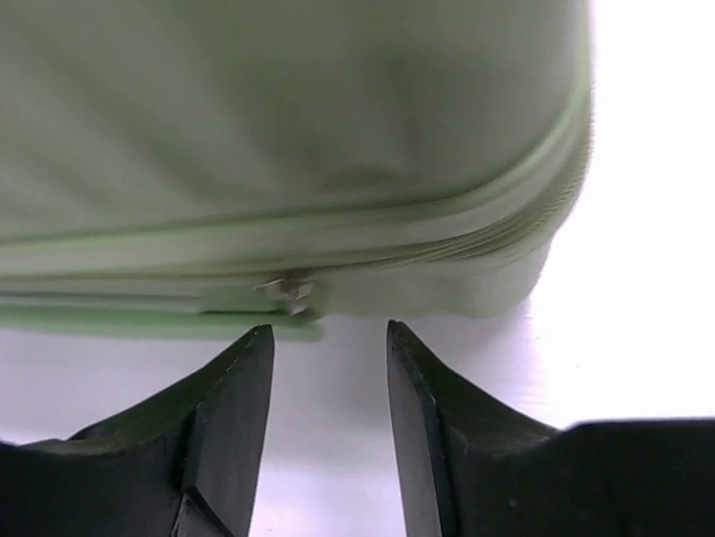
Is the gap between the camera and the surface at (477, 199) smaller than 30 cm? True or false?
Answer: true
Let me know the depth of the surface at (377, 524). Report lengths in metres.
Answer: Its depth is about 0.233 m.
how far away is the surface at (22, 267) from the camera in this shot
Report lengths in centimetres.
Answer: About 16.5 cm.
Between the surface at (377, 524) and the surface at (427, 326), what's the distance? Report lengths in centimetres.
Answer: Somewhere around 9.6 cm.
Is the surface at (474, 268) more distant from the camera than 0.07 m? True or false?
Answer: true
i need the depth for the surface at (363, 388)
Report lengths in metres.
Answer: About 0.253 m from the camera.
